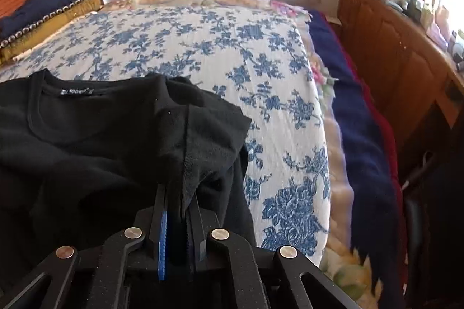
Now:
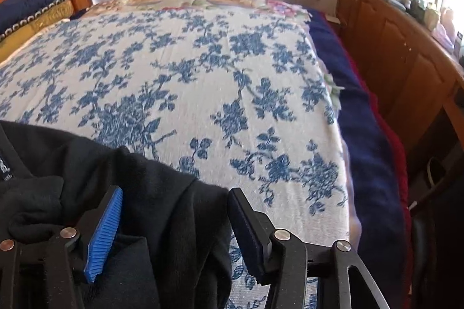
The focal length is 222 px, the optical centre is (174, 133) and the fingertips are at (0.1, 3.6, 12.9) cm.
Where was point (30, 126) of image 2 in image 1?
[85, 81]
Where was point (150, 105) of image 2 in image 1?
[183, 68]
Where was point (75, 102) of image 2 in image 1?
[122, 67]
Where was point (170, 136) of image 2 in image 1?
[199, 84]
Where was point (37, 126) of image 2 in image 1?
[93, 81]
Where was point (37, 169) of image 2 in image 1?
[99, 113]
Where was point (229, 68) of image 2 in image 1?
[237, 47]
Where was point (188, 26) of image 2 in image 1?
[204, 19]
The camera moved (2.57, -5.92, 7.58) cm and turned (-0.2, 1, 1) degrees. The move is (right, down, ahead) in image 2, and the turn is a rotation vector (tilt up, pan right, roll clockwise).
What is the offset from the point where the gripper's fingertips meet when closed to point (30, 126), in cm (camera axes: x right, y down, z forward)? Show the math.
Match in image 1: (85, 81)
Lens distortion: too large to triangulate
Estimated depth ≈ 18.7 cm
Right of the camera ≈ -14.4 cm
Down from the camera ≈ -0.8 cm
From the fingertips = (right, down, depth) - fingertips = (-14.4, -0.8, 18.7) - (0.1, 3.6, 12.9) = (-14.5, -4.4, 5.8) cm
If I closed now, would that point be between the fingertips? no
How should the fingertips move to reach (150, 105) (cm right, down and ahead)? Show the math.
Match in image 1: (183, 68)
Lens distortion: too large to triangulate
Estimated depth ≈ 19.5 cm
Right of the camera = (x - centre x) × depth / focal length = (150 - 174) × 19.5 / 222 = -2.1 cm
Down from the camera = (y - centre y) × depth / focal length = (105 - 133) × 19.5 / 222 = -2.5 cm
From the fingertips = (right, down, depth) - fingertips = (-2.1, -2.5, 19.5) - (0.1, 3.6, 12.9) = (-2.2, -6.1, 6.6) cm
If I closed now, would that point be between the fingertips? no
